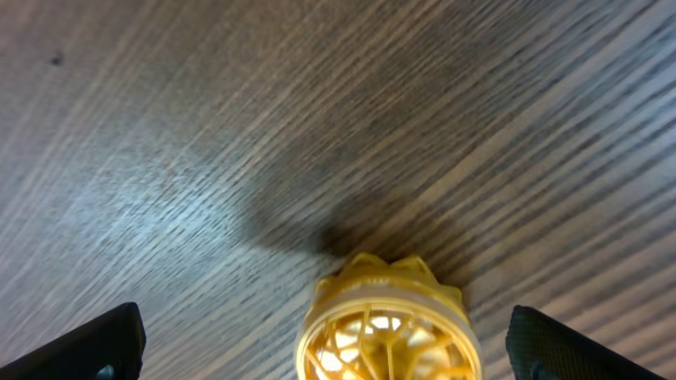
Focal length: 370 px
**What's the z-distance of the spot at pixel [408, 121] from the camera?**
9.9 cm

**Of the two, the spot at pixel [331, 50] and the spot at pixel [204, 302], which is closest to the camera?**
The spot at pixel [331, 50]

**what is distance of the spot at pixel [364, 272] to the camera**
10.3 cm

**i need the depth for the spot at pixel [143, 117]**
11.1 cm

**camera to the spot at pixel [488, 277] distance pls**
11.0 cm

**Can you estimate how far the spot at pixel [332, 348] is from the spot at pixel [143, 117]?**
8.9 cm

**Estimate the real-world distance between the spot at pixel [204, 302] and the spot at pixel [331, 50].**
9.6 cm

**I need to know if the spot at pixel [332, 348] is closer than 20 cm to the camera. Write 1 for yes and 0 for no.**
1

